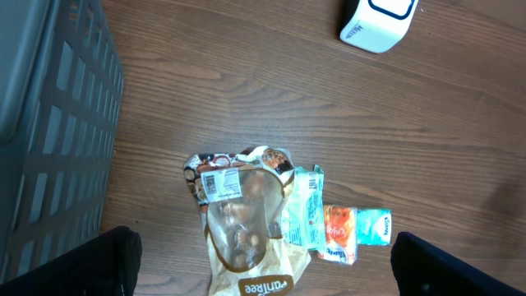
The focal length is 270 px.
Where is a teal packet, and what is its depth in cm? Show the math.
Pixel: (373, 223)
Opposite edges: (374, 209), (374, 244)
Span in pixels = 244 − 209 = 35 px
Actual span ≈ 5.3 cm
Distance from the camera = focal length × actual span ÷ span in pixels = 270 × 5.3 ÷ 35 = 40.9 cm
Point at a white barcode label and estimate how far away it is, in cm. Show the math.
Pixel: (222, 186)
Opposite edges: (203, 188), (239, 182)
Span in pixels = √((239 − 203)² + (188 − 182)²) = 36 px
Actual span ≈ 4.8 cm
Distance from the camera = focal length × actual span ÷ span in pixels = 270 × 4.8 ÷ 36 = 36.0 cm
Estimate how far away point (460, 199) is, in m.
0.477
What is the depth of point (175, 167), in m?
0.359
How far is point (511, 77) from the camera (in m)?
0.531
